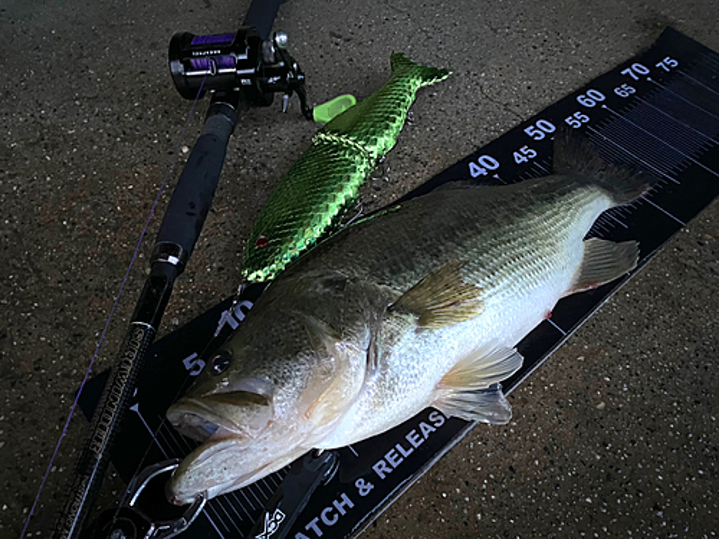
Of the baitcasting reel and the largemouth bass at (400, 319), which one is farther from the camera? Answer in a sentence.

Looking at the largemouth bass at (400, 319) and the baitcasting reel, the one further back is the baitcasting reel.

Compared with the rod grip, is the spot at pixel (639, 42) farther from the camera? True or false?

True.

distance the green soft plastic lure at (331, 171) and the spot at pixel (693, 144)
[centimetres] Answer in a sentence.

The green soft plastic lure at (331, 171) and the spot at pixel (693, 144) are 40.3 centimetres apart.

